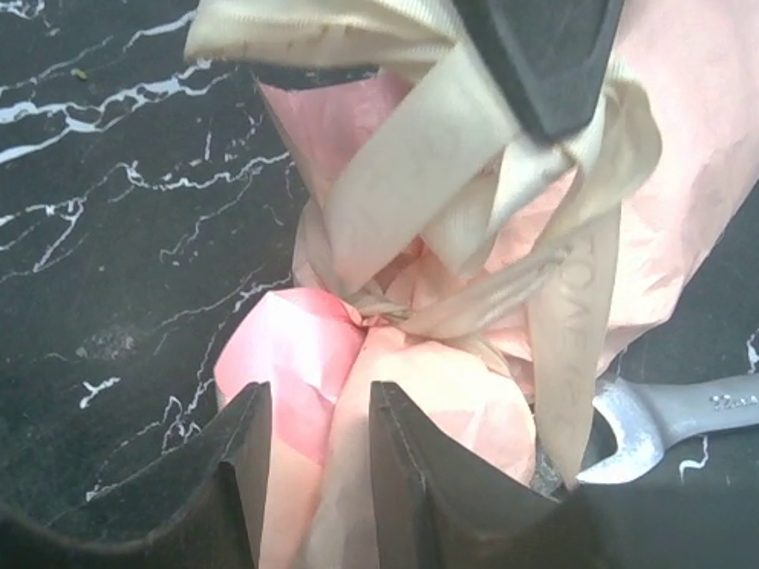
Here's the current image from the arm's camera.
Give the along-axis distance from the fingertip plane to the spanner.
Options: 1.8 cm | 0.9 cm | 3.6 cm
Answer:
3.6 cm
With a tolerance of 3 cm, is the gripper pointed at the beige ribbon?
Options: Yes | No
Answer:
No
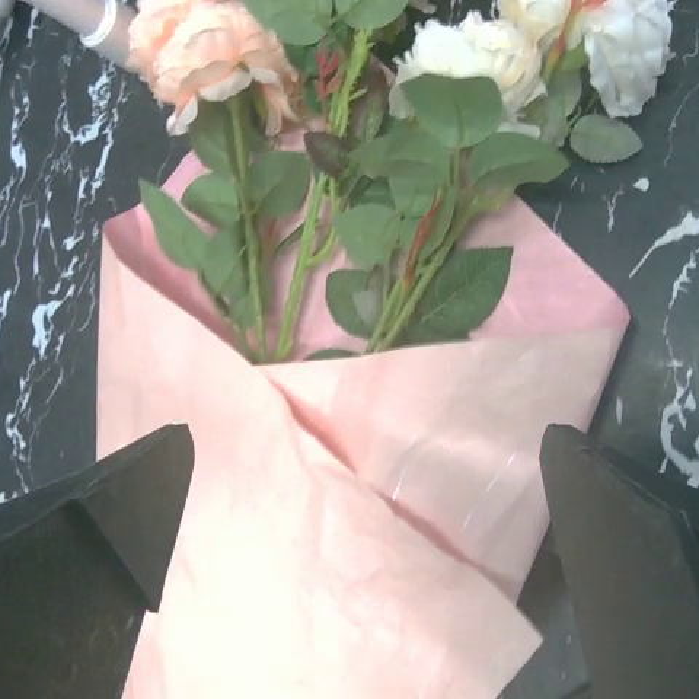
Give the along-axis distance from the fingertip plane to the paper near <366, 516>.
Options: 3.9 cm | 7.8 cm | 15.7 cm
Answer:
3.9 cm
